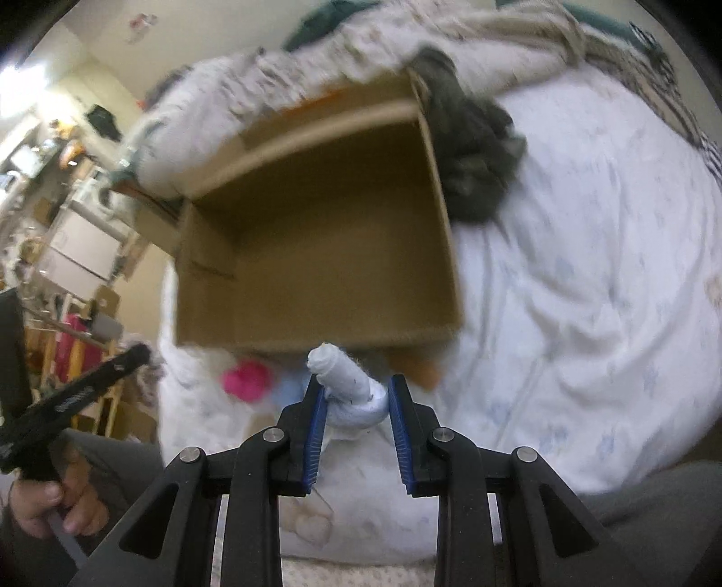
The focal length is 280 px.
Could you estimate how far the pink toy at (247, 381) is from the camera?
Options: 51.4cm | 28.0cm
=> 28.0cm
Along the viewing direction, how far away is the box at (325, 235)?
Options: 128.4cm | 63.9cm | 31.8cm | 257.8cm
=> 31.8cm
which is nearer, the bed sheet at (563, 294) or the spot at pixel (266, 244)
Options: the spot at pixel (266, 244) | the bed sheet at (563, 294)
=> the bed sheet at (563, 294)
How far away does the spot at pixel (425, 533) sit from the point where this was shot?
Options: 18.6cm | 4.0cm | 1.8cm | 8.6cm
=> 18.6cm
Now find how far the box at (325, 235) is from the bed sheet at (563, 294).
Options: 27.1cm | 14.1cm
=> 27.1cm
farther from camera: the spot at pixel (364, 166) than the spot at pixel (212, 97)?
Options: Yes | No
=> No
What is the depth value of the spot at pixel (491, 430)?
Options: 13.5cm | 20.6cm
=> 20.6cm
